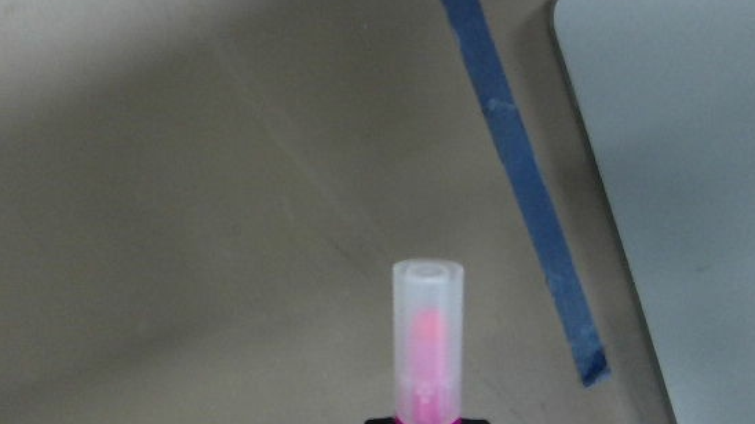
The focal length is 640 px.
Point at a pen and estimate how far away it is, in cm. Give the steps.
Pixel: (426, 285)
Endpoints: (396, 408), (459, 408)
Size in pixels = 459 - 396 = 63 px
True size ≈ 1.5 cm
Distance from the camera = focal length × true size / size in pixels = 640 × 1.5 / 63 = 15.2 cm
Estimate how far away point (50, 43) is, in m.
0.188
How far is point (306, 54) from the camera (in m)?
0.186
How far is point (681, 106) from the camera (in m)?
0.183
